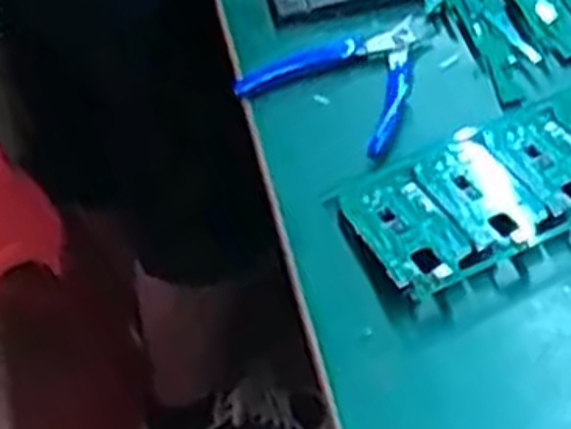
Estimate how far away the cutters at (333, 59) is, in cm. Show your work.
Endpoints: (239, 78), (390, 151)
Real size: about 10.6 cm
Size in the image = sqrt((390 - 239)^2 + (151 - 78)^2) = 168 px
Focal length: about 1140 px
Distance from the camera = focal length * real size / size in the image = 1140 * 10.6 / 168 = 71.9 cm
